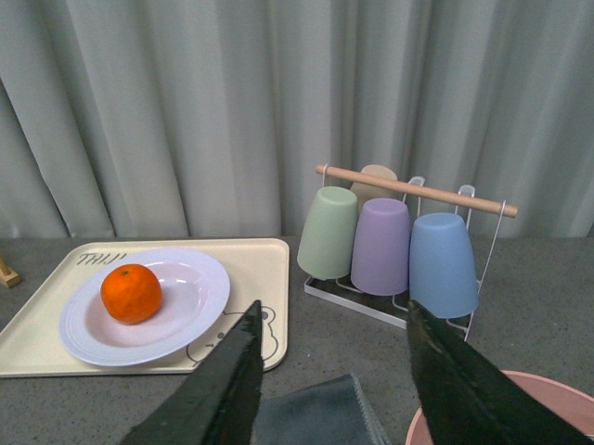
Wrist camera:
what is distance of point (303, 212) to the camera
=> 68.3 centimeters
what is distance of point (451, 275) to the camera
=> 40.3 centimeters
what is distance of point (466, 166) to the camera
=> 63.0 centimeters
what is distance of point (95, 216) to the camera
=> 67.3 centimeters
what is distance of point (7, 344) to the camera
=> 48.4 centimeters
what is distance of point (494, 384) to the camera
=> 6.9 centimeters
